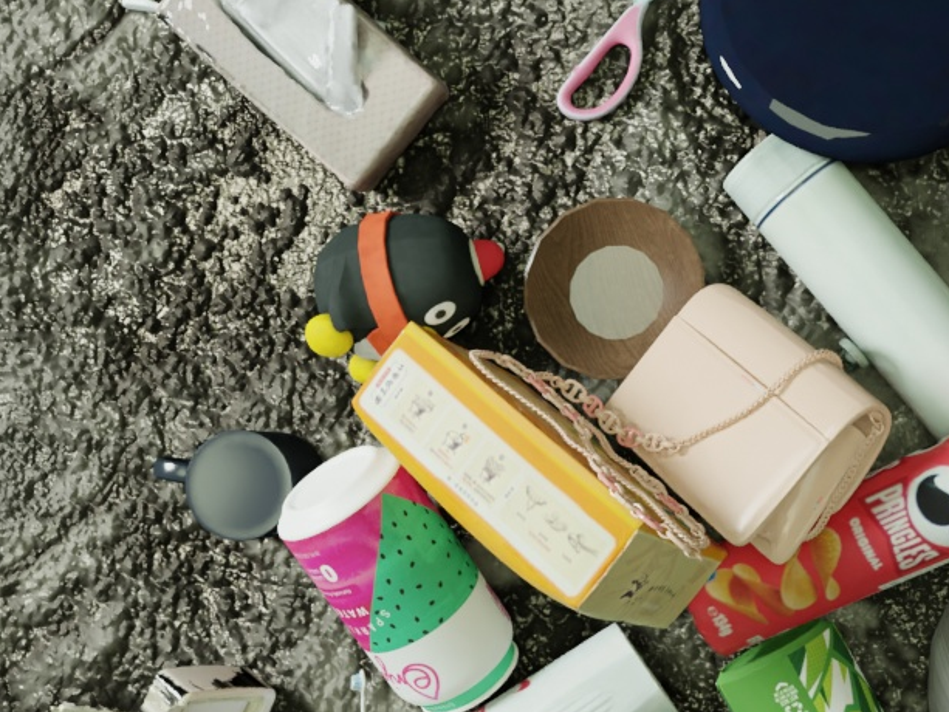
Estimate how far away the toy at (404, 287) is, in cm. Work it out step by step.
Opposite edges: (314, 266), (504, 266)
Actual size ≈ 12.1 cm
Apparent size = 504 - 314 = 190 px
Focal length ≈ 1420 px
Depth = focal length · actual size / apparent size = 1420 · 12.1 / 190 = 90.4 cm
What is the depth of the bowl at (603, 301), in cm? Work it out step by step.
Opposite edges: (665, 211), (545, 350)
Actual size ≈ 11.9 cm
Apparent size = √((665 - 545)² + (350 - 211)²) = 184 px
Depth = focal length · actual size / apparent size = 1420 · 11.9 / 184 = 91.8 cm
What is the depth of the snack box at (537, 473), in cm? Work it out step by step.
Opposite edges: (381, 360), (679, 615)
Actual size ≈ 23.4 cm
Apparent size = √((679 - 381)² + (615 - 360)²) = 392 px
Depth = focal length · actual size / apparent size = 1420 · 23.4 / 392 = 84.8 cm
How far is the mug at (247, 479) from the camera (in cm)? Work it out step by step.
Opposite edges: (155, 461), (321, 461)
Actual size ≈ 11.0 cm
Apparent size = 321 - 155 = 166 px
Depth = focal length · actual size / apparent size = 1420 · 11.0 / 166 = 94.1 cm
